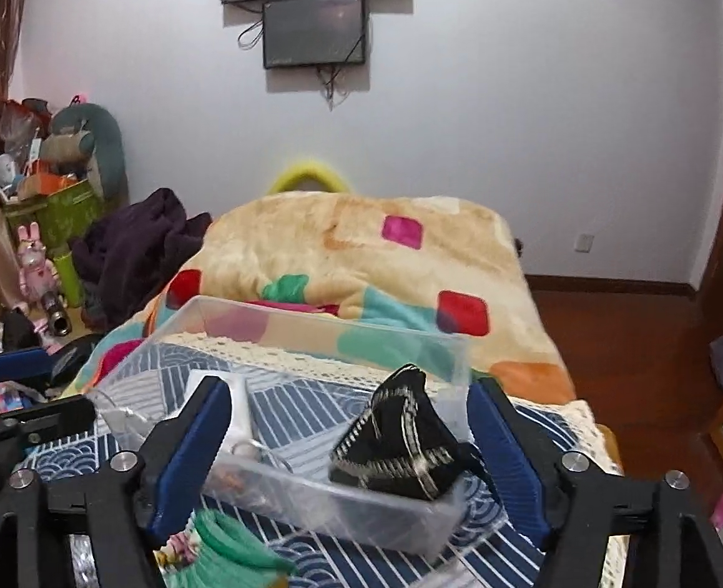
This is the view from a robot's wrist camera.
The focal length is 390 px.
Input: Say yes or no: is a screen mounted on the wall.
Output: Yes, there is a dark screen mounted on the wall.
Input: does the spot at (214, 579) sit closer to the lens than the blue patterned cloth at (420, 579) does
Output: yep
Input: Distance, the blue patterned cloth at (420, 579) to point (318, 213)?
Output: 722 millimeters
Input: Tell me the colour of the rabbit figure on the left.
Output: The rabbit figure is pink.
Input: Let me know whether the black checked pouch at (401, 448) is farther from the camera than 100 millimeters.
Output: yep
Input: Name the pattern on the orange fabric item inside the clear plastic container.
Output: It's black, with whitish stripes.
Input: Camera distance of point (460, 379)?
Output: 264 millimeters
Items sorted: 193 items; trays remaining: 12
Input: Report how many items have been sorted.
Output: 193 items
